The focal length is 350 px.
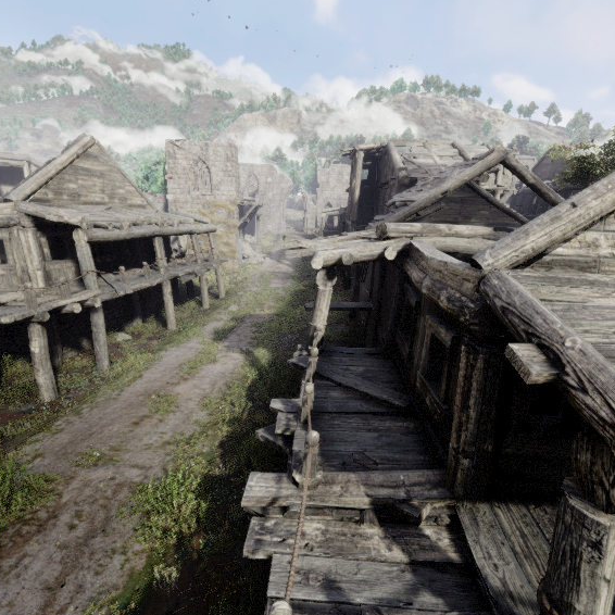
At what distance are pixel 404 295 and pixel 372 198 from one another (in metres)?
23.0

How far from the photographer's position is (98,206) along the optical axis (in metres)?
15.7

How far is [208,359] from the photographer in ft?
45.5

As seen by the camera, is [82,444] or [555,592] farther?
[82,444]

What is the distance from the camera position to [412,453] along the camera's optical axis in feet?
18.7

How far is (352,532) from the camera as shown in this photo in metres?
4.59

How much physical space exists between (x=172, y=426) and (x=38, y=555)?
3.71 m

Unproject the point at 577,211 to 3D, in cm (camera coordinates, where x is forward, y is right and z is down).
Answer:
(423, 344, -123)

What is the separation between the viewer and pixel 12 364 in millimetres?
13729

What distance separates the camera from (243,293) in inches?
977

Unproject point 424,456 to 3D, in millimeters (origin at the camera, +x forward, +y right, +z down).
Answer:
(5626, 1889, 2388)

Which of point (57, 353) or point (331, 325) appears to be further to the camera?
point (331, 325)

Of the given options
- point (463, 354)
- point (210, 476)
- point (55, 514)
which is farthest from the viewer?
point (210, 476)

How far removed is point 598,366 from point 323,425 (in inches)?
182

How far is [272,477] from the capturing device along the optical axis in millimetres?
5323

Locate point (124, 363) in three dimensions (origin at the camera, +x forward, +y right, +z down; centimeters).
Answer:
(1335, -678, 205)

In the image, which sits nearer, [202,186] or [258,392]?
[258,392]

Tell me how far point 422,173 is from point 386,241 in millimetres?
13852

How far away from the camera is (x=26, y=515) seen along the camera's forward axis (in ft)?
22.3

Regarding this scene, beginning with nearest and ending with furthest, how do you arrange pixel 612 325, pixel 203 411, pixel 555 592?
pixel 555 592, pixel 612 325, pixel 203 411

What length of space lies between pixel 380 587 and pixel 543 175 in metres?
38.4

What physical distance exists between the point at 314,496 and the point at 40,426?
8.72m

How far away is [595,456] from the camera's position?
2733 mm
